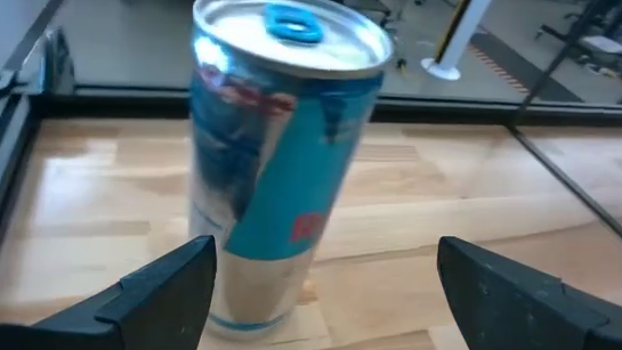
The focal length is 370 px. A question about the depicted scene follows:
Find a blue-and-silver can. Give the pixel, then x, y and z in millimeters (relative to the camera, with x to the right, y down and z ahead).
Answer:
(276, 151), at (-9, -6, 98)

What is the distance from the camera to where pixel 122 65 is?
1875 mm

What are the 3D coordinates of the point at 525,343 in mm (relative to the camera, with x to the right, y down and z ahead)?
(42, 33, 72)

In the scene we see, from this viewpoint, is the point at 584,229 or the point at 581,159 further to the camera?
the point at 581,159

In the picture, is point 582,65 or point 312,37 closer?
point 312,37

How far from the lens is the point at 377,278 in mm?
208

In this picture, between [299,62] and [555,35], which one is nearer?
[299,62]

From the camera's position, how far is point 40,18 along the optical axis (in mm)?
1983

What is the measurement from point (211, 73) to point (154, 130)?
7.39 inches

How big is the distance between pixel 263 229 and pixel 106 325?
0.07 m

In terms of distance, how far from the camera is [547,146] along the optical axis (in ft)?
1.25

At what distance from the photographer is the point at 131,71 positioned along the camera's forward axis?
1851 mm

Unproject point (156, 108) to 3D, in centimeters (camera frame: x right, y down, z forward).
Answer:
(-11.6, -5.0, 27.4)

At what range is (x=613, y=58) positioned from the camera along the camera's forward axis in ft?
11.43

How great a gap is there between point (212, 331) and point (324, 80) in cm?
12.8

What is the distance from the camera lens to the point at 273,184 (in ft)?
0.35

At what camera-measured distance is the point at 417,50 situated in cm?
292.9

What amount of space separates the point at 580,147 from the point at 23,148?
1.613ft
